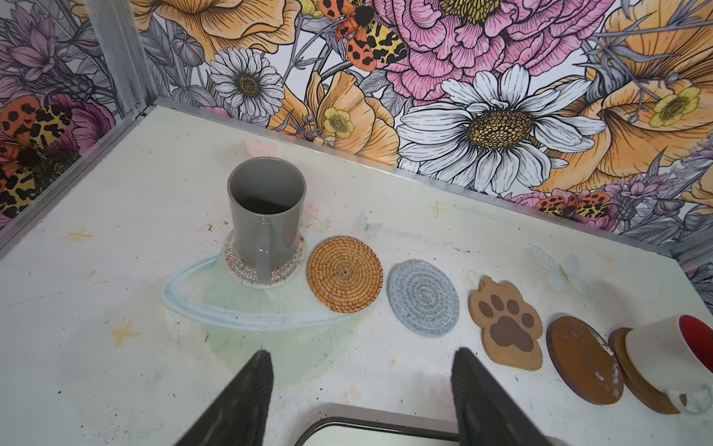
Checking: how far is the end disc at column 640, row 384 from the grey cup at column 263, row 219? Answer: 566 millimetres.
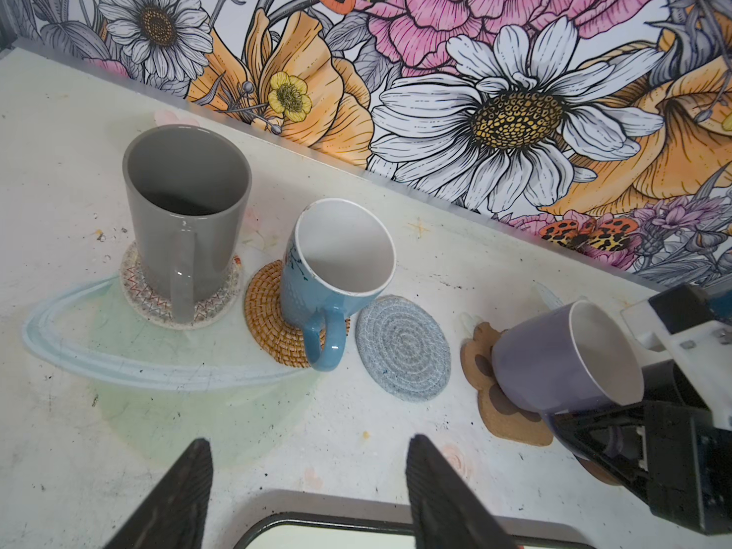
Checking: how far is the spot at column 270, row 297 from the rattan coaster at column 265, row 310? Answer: 14 millimetres.
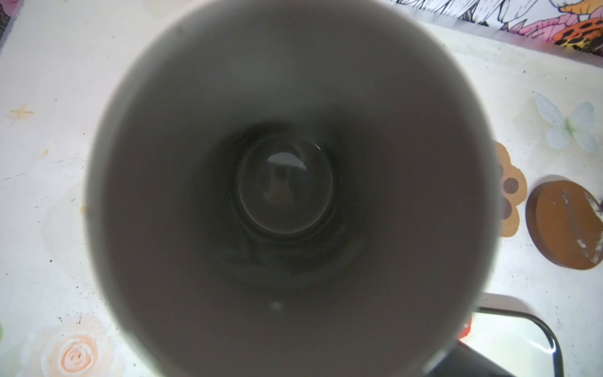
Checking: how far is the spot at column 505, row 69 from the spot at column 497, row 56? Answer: 23 millimetres.
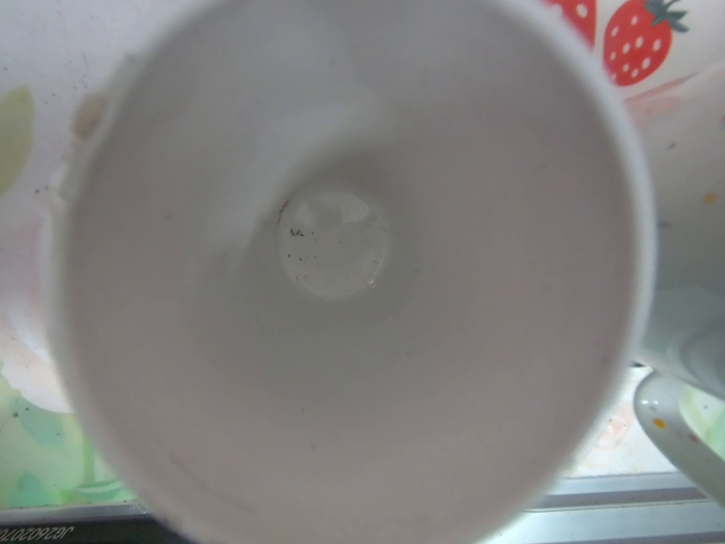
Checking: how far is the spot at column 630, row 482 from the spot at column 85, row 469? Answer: 300 millimetres.
